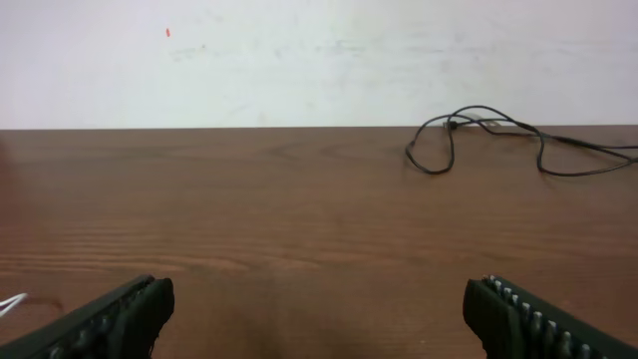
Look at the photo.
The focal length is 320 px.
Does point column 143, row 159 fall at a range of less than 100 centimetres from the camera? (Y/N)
Y
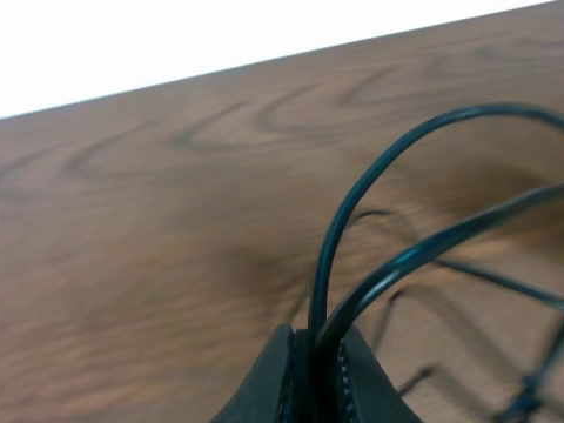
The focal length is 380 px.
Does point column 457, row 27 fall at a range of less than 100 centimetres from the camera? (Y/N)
Y
